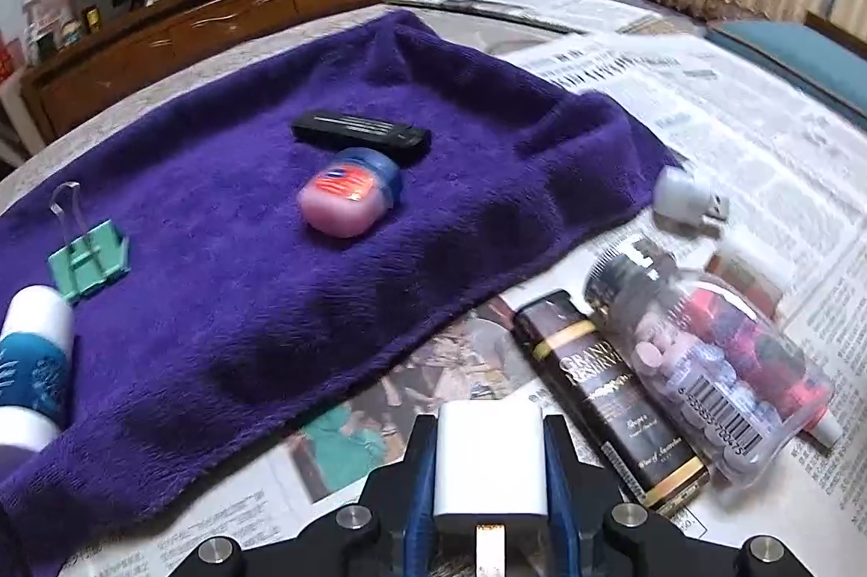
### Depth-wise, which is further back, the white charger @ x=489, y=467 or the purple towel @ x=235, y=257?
the purple towel

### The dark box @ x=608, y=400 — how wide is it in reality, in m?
0.022 meters

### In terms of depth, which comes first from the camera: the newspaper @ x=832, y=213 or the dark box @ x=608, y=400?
the dark box

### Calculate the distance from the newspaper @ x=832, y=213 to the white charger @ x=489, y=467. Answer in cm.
25.4 centimeters

